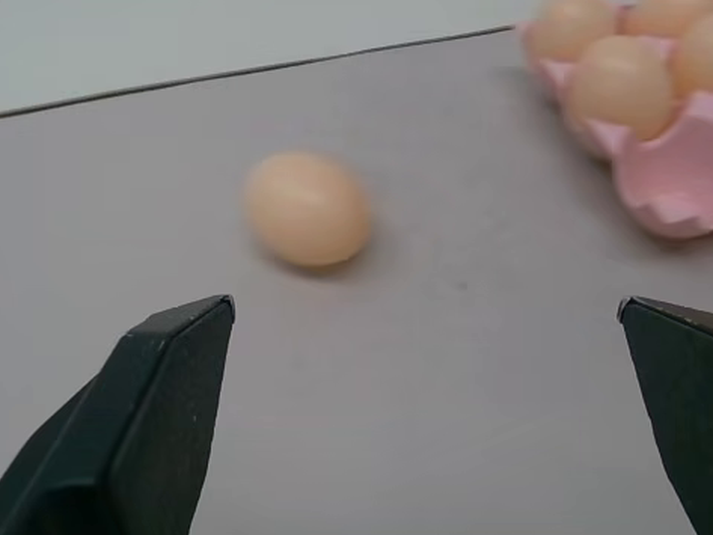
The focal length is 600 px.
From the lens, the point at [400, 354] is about 181 millimetres away.
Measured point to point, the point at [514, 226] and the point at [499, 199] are 15 millimetres apart.
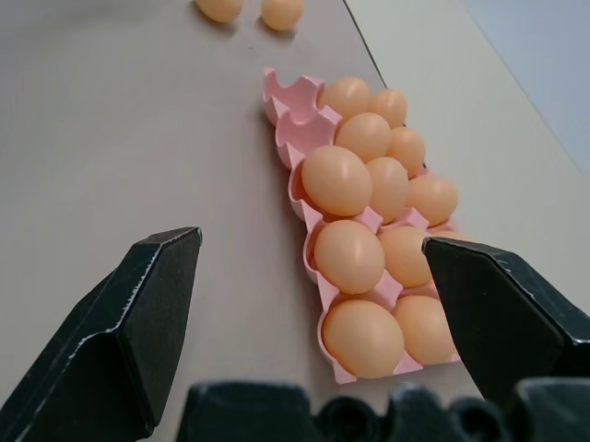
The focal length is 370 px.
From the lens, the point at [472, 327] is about 80 millimetres away.
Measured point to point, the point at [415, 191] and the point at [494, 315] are 204 millimetres apart.
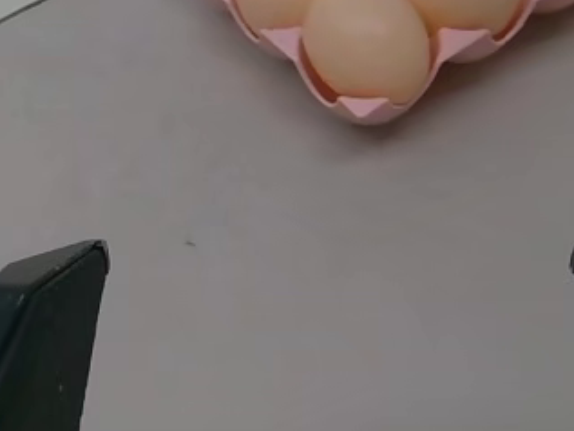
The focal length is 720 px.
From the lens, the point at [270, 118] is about 261 millimetres away.
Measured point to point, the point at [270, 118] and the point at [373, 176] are 47 millimetres apart.
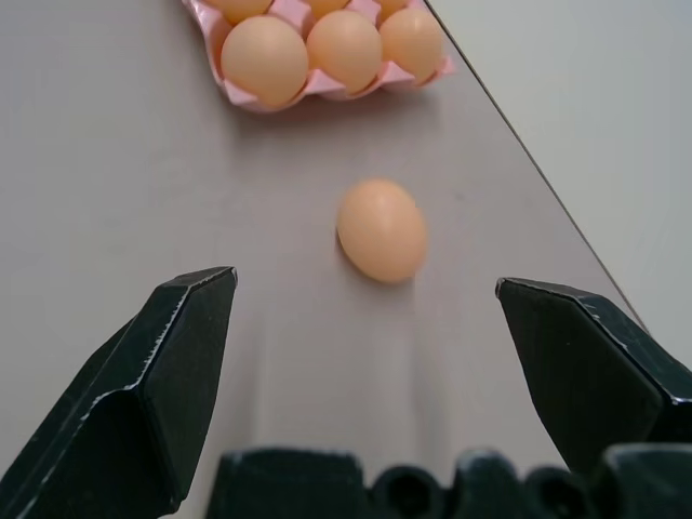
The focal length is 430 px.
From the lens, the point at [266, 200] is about 197 millimetres away.
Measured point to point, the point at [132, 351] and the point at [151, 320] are 7 millimetres apart.
